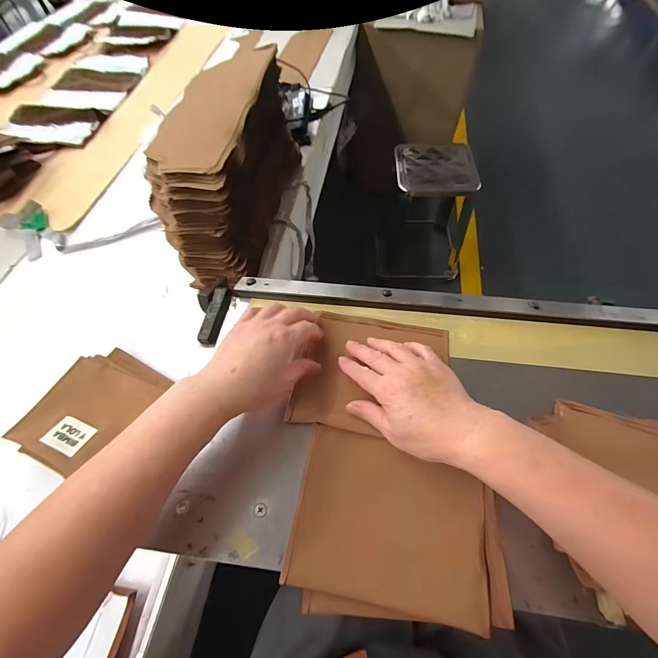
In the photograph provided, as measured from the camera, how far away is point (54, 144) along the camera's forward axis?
2.786ft

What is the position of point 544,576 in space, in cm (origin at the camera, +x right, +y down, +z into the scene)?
(18.1, 20.8, 27.5)

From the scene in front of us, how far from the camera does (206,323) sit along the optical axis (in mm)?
404

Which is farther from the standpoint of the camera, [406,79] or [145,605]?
[406,79]

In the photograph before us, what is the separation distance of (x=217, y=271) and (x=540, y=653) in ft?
2.09

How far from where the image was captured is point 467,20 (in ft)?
4.06

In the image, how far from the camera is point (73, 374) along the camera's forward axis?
0.49m

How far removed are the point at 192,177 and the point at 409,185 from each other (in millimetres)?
916

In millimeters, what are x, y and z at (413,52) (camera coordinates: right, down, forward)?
(347, -1134, 1342)

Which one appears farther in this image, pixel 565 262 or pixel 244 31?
pixel 565 262

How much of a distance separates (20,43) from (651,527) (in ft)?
6.79

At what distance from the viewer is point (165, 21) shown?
125.2 centimetres

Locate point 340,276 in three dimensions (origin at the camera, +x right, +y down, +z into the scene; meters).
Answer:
(0.073, -0.330, 2.048)

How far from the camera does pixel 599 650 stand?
1.196 feet

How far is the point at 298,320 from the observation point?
35.3 centimetres

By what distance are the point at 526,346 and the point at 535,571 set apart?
227mm

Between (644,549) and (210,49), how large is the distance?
1494 mm

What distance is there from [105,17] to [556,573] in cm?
206.1

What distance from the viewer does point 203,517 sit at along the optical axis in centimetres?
30.9

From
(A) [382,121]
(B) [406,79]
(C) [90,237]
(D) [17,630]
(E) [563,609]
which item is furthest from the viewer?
(A) [382,121]

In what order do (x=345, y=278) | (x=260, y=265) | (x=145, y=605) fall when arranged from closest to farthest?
1. (x=145, y=605)
2. (x=260, y=265)
3. (x=345, y=278)

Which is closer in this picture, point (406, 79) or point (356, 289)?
point (356, 289)

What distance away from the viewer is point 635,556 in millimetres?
200
